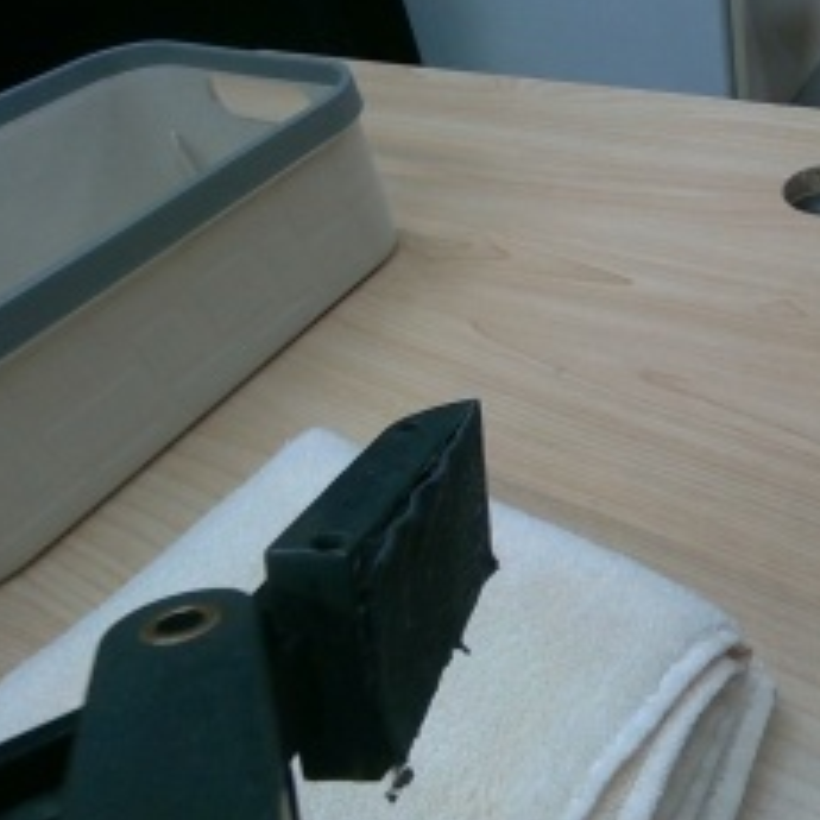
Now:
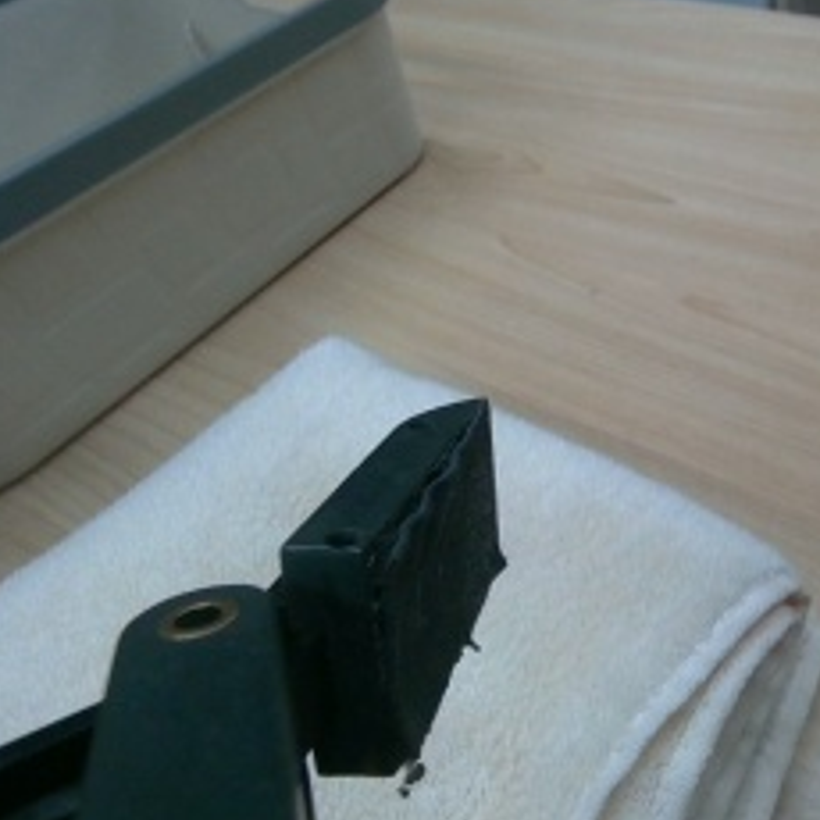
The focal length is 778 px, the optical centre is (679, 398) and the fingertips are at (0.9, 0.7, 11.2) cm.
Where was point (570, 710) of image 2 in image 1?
[535, 762]
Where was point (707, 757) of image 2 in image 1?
[658, 799]
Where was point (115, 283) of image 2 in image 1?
[112, 383]
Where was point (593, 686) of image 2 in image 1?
[556, 739]
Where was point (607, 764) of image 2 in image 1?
[569, 810]
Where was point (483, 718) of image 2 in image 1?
[458, 775]
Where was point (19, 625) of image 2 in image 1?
[30, 712]
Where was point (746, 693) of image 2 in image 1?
[694, 739]
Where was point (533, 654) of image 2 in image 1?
[502, 713]
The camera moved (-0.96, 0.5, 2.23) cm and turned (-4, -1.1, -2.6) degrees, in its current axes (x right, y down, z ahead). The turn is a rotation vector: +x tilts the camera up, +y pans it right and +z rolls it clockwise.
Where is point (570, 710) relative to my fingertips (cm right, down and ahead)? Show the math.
In image 1: (535, 762)
Lens distortion: small
Without the rotation = (535, 762) rotated by (4, 1.1, 2.6) degrees = (540, 690)
Shift in x = 540 - 570 = -30 px
Pixels from centre = 540 - 679 = -139 px
Depth = (focal length * move right - pixels from centre * move ahead) / shift = (778 * (-0.96) - (-139) * 2.23) / (-30) = (-746.88 - (-309.97)) / (-30) = -436.91 / (-30) = 14.6 cm
Right of the camera = (x - centre x) * depth / focal length = (570 - 679) * 14.6 / 778 = -2.0 cm
Down from the camera = (y - centre y) * depth / focal length = (710 - 398) * 14.6 / 778 = 5.9 cm
From the fingertips = (right, down, depth) - fingertips = (-2.0, 5.9, 14.6) - (0.9, 0.7, 11.2) = (-2.9, 5.2, 3.4) cm
Between the fingers? no
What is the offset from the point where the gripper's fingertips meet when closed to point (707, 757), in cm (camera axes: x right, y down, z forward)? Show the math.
In image 1: (658, 799)
Lens distortion: small
Without the rotation = (658, 799) rotated by (4, 1.1, 2.6) degrees = (657, 731)
Shift in x = 657 - 707 = -50 px
Pixels from centre = 657 - 679 = -22 px
Depth = (focal length * move right - pixels from centre * move ahead) / shift = (778 * (-0.96) - (-22) * 2.23) / (-50) = (-746.88 - (-49.06)) / (-50) = -697.82 / (-50) = 14.0 cm
Right of the camera = (x - centre x) * depth / focal length = (707 - 679) * 14.0 / 778 = 0.5 cm
Down from the camera = (y - centre y) * depth / focal length = (757 - 398) * 14.0 / 778 = 6.5 cm
From the fingertips = (right, down, depth) - fingertips = (0.5, 6.5, 14.0) - (0.9, 0.7, 11.2) = (-0.4, 5.8, 2.8) cm
Between the fingers? no
